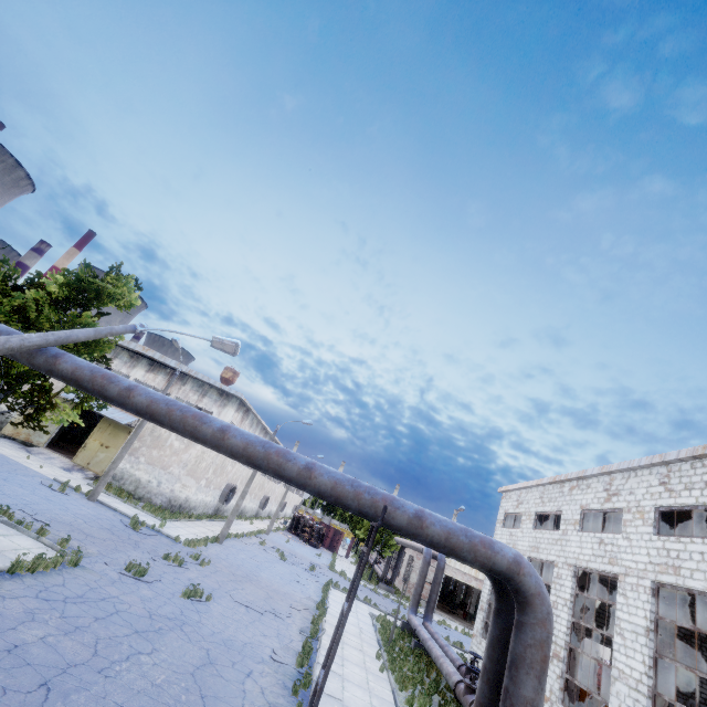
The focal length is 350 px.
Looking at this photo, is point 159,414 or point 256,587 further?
point 256,587

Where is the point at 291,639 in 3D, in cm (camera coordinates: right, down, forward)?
(-243, 1113, 1377)

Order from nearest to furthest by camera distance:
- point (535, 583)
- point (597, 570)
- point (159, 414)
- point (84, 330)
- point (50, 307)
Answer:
1. point (535, 583)
2. point (159, 414)
3. point (84, 330)
4. point (50, 307)
5. point (597, 570)

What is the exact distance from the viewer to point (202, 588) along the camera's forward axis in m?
13.8

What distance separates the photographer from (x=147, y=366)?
3084cm

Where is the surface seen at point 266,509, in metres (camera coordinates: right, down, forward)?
(-13.84, 24.96, 56.44)

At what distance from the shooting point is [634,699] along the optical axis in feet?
36.8

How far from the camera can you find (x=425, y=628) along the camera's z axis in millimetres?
21906

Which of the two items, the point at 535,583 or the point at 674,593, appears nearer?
the point at 535,583

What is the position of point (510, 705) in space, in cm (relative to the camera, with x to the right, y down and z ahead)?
(242, 541, 544)

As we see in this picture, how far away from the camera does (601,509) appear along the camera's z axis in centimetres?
1600

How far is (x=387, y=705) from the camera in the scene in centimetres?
1190

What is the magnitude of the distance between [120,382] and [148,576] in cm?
1050

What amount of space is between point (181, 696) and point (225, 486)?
2849cm

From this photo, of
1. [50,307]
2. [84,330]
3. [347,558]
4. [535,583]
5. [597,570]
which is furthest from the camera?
[347,558]

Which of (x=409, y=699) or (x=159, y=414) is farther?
(x=409, y=699)

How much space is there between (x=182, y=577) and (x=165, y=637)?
5.83 m

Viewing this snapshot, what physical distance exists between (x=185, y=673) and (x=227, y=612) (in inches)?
207

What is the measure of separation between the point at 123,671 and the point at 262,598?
34.5 feet

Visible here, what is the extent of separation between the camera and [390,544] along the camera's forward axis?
39625mm

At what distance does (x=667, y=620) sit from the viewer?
11.3 m

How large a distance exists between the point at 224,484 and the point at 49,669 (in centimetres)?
2874

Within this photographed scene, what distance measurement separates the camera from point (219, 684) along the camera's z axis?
8.89 m
